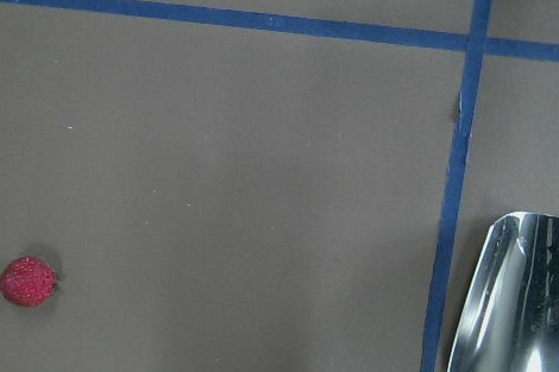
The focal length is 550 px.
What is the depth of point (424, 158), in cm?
32.7
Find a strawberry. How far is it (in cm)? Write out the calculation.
Pixel: (27, 279)
Edge pixels: (8, 300), (45, 264)
Apparent span = sqrt((45 - 8)**2 + (300 - 264)**2) = 52 px
Physical span ~ 3.0 cm
Depth = focal length * physical span / apparent span = 550 * 3.0 / 52 = 31.7 cm
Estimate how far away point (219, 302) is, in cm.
34.2
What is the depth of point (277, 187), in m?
0.34
